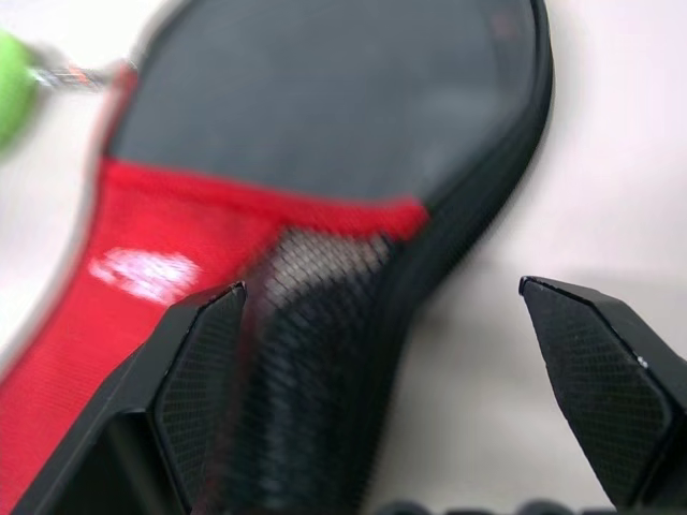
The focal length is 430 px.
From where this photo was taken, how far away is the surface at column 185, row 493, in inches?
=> 2.6
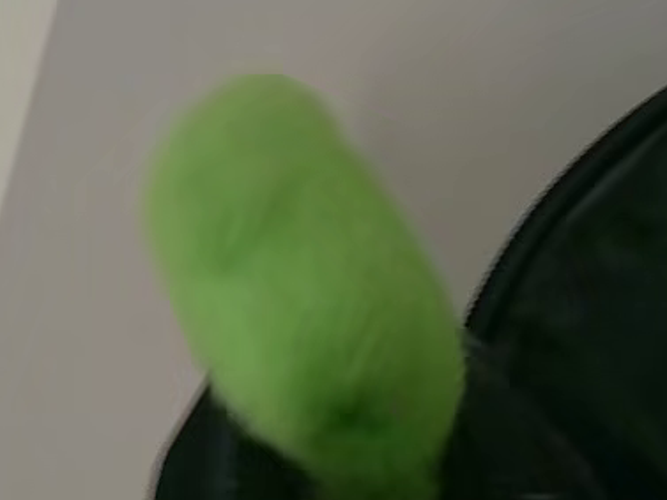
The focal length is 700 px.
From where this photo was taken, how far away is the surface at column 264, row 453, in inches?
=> 2.3
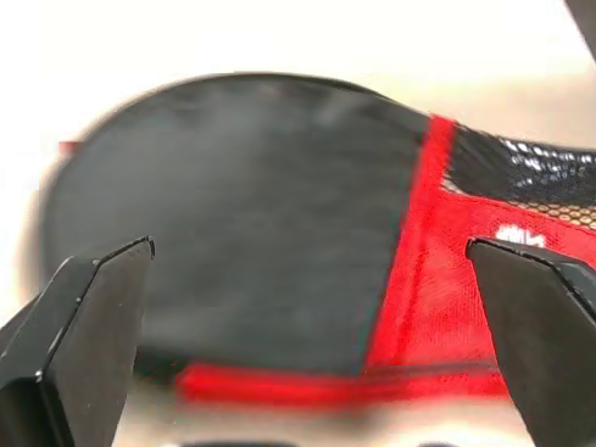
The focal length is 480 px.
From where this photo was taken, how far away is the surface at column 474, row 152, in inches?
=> 8.1
